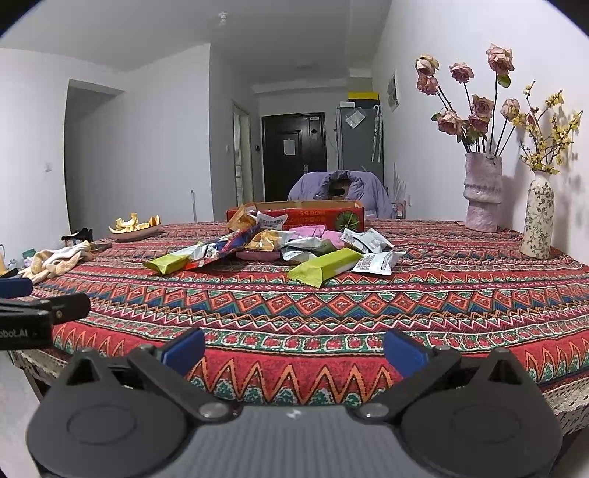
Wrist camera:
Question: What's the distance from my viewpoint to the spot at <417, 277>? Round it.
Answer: 36 centimetres

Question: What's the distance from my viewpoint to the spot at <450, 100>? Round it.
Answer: 100 centimetres

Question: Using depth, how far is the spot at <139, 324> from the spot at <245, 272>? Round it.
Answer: 19 centimetres

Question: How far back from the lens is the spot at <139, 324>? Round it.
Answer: 26 centimetres

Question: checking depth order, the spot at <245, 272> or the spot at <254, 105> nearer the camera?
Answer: The spot at <245, 272>

